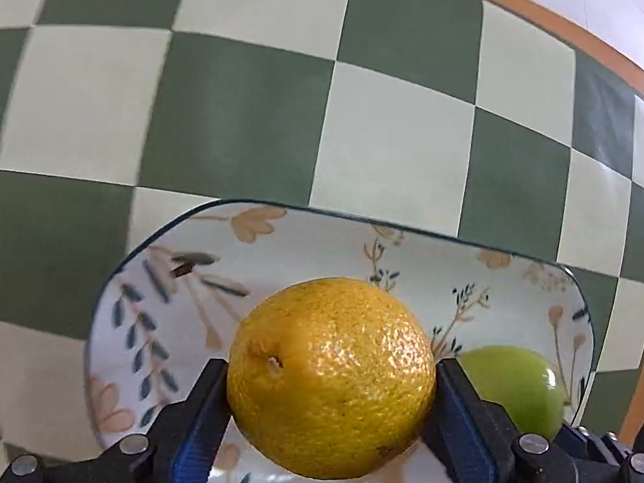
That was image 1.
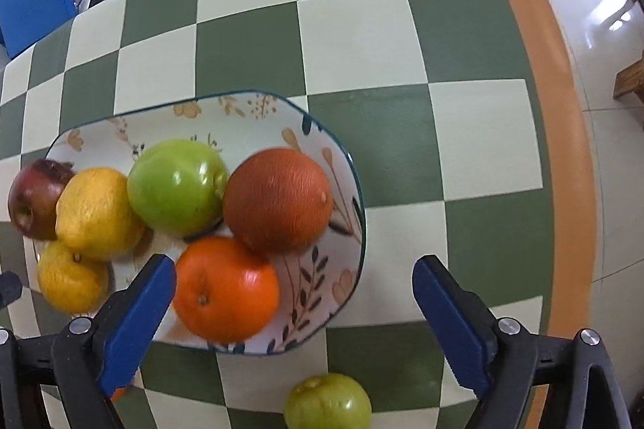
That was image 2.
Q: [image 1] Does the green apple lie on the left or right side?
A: right
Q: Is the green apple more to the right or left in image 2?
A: left
